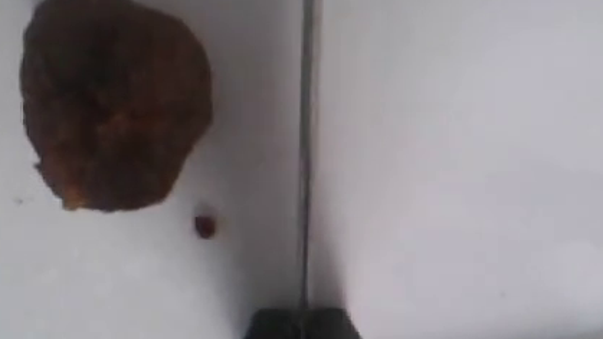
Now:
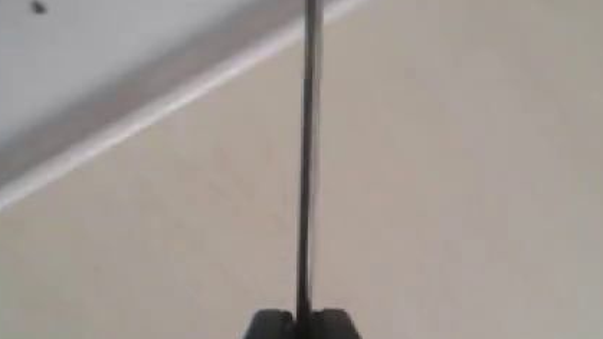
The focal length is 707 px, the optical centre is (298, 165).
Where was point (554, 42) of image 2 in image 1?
out of view
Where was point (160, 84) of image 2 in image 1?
out of view
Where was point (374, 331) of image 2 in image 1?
out of view
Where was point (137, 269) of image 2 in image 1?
out of view
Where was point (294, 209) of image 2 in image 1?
out of view
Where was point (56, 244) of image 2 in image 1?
out of view
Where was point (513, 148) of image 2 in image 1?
out of view
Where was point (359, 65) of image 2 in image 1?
out of view
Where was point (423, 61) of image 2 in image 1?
out of view
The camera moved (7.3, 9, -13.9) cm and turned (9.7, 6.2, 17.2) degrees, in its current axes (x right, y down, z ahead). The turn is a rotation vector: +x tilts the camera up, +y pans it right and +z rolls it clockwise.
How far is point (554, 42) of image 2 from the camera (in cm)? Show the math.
Same point in image 1: out of view, so can't triangulate
Depth by eye ≈ 27.0 cm
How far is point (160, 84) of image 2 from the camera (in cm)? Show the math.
Same point in image 1: out of view, so can't triangulate
Depth by eye ≈ 25.5 cm
